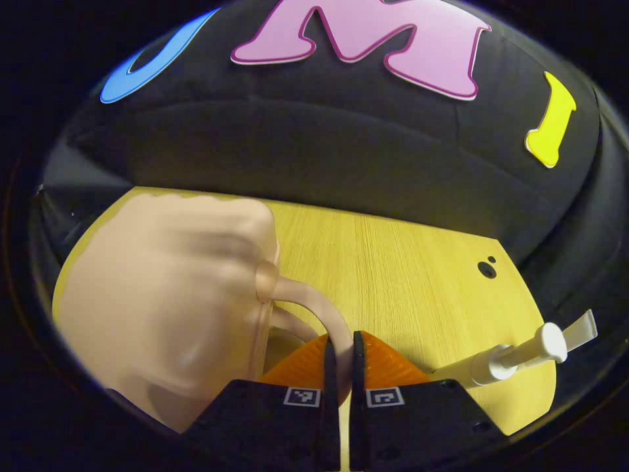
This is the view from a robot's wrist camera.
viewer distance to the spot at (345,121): 0.267 m.
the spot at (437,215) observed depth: 0.392 m.
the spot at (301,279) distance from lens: 0.296 m.
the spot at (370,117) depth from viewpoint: 0.254 m.
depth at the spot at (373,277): 0.310 m.
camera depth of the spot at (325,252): 0.344 m.
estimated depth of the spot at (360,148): 0.301 m.
